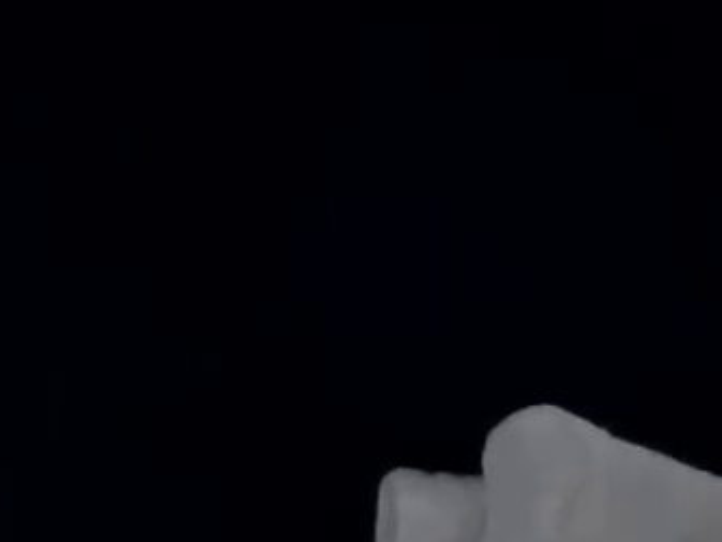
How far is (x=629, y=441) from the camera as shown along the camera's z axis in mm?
410

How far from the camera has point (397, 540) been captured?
0.35 metres

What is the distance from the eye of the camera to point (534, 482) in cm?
35.6

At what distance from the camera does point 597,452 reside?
1.223 feet

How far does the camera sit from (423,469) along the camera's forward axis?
393 millimetres

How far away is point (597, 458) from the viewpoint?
0.37m

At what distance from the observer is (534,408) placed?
0.37 metres

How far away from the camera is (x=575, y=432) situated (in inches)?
14.69
